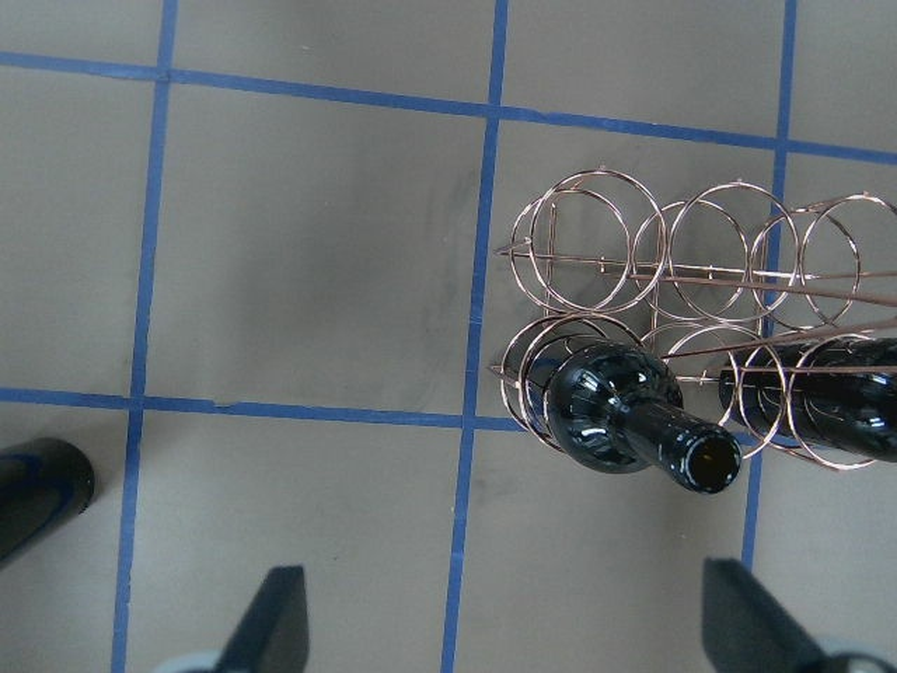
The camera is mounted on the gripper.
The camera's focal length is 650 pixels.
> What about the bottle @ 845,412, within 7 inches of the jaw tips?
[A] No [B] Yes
A
